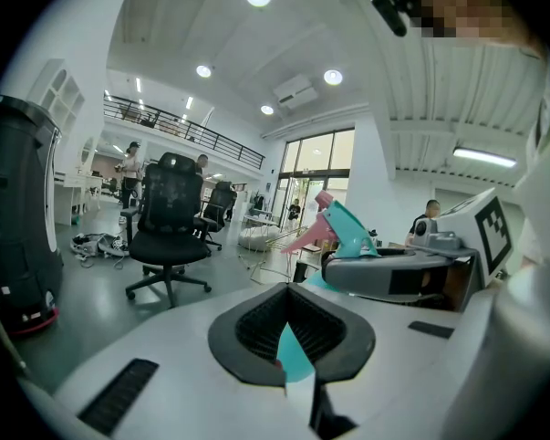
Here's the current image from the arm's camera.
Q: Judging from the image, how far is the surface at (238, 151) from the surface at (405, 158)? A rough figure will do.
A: Roughly 20 ft.
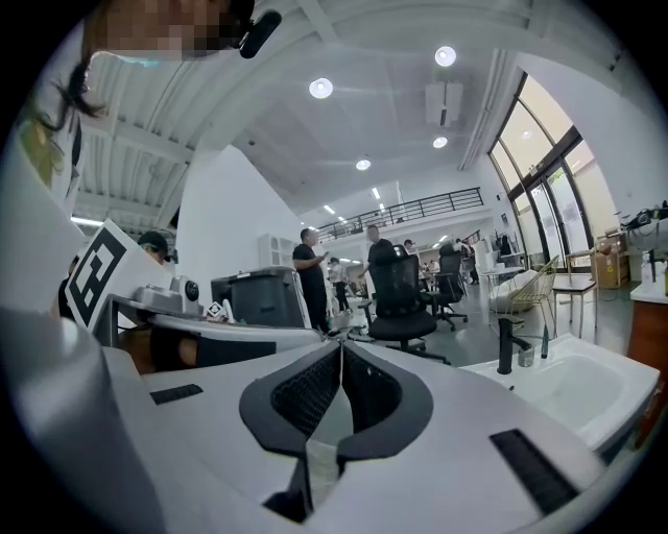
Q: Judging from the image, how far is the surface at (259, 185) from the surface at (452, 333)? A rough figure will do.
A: Roughly 13 ft.
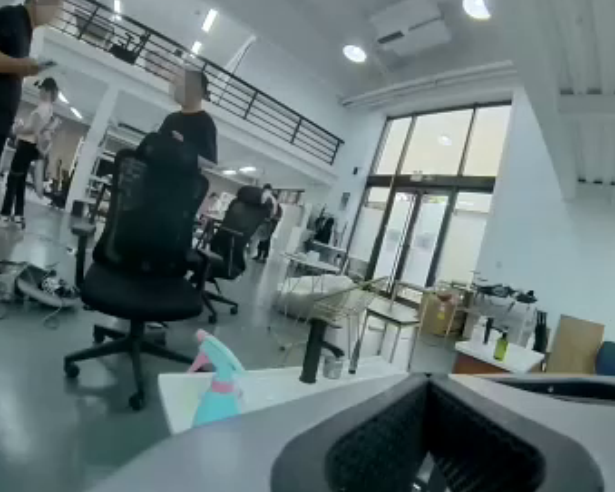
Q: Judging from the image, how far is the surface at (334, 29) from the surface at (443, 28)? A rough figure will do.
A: Roughly 8 ft.
